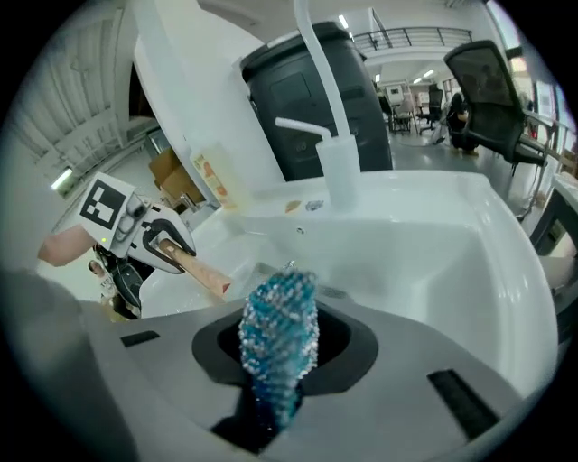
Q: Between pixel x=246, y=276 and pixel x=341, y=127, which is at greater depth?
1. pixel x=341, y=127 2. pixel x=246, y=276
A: 2
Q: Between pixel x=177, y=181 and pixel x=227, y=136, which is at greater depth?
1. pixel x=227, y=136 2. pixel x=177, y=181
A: 2
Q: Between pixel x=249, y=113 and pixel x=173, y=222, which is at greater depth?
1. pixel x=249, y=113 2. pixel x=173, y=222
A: 1
